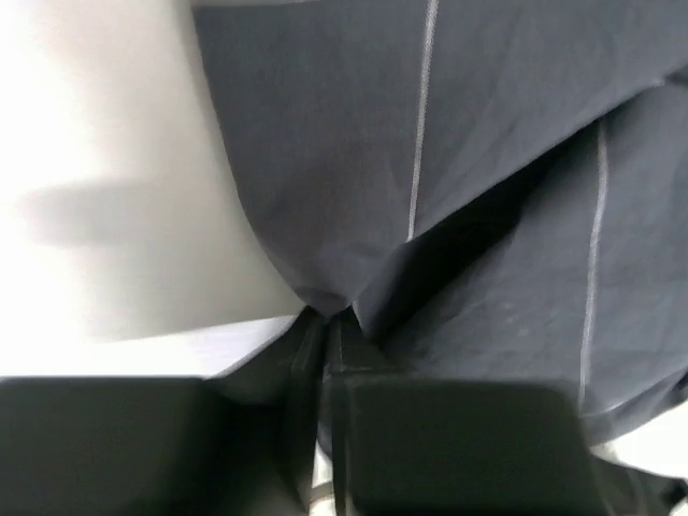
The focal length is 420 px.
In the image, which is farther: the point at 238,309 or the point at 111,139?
the point at 238,309

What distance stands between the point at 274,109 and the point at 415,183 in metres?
0.038

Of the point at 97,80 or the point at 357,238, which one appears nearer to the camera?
the point at 97,80

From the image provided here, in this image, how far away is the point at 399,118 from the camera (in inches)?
3.90

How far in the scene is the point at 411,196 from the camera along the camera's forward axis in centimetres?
10.8

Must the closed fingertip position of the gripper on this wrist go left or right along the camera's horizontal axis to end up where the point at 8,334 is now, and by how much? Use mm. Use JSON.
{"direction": "left", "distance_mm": 75}

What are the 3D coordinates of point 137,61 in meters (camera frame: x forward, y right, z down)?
(0.080, -0.040, -0.038)

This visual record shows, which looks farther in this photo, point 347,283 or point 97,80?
point 347,283

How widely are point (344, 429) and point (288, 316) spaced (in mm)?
116

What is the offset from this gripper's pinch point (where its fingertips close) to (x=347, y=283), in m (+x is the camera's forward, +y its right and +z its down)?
(-0.030, 0.007, -0.011)

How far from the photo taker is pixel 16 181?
0.082 m

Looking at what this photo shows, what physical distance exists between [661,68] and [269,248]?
106 millimetres

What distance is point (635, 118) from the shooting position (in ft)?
0.338

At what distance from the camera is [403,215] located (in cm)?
11.0

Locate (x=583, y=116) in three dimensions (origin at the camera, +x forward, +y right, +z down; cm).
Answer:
(10.1, 5.8, -3.5)

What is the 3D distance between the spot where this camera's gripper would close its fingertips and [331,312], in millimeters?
27

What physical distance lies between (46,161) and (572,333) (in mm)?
142

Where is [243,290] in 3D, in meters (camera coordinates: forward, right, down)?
(0.128, -0.030, 0.009)

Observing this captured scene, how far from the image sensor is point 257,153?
4.08 inches

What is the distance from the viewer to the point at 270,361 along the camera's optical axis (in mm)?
89

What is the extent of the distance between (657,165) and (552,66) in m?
0.040

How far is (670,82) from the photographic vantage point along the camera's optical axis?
0.099m

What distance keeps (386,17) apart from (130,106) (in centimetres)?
5.6

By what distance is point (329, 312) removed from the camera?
0.123m
